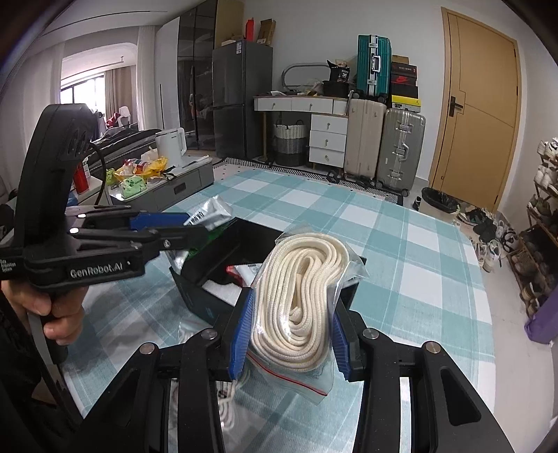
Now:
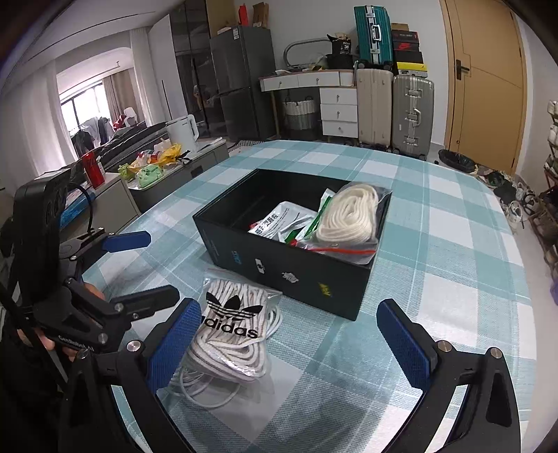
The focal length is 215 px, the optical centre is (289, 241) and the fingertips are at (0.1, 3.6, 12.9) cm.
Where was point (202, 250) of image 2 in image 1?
[177, 293]
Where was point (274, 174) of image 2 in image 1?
[251, 226]
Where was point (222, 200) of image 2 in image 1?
[194, 257]
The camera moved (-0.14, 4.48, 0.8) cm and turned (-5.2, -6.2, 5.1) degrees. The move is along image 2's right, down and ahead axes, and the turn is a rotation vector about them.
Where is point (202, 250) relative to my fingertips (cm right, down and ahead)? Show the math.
In image 1: (177, 293)
Lens distortion: too large to triangulate
Depth ≈ 27.5 cm
Right of the camera ≈ -11.8 cm
Down from the camera ≈ 1.2 cm
From the fingertips = (right, down, depth) - fingertips = (-11.8, 1.2, 27.5) - (0.1, 3.6, 12.9) = (-11.9, -2.4, 14.6) cm
Between the fingers? no
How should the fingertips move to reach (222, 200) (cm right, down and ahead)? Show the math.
In image 1: (194, 257)
Lens distortion: too large to triangulate
Depth ≈ 23.3 cm
Right of the camera ≈ -7.7 cm
Down from the camera ≈ -4.7 cm
From the fingertips = (right, down, depth) - fingertips = (-7.7, -4.7, 23.3) - (0.1, 3.6, 12.9) = (-7.8, -8.3, 10.4) cm
Between the fingers? no
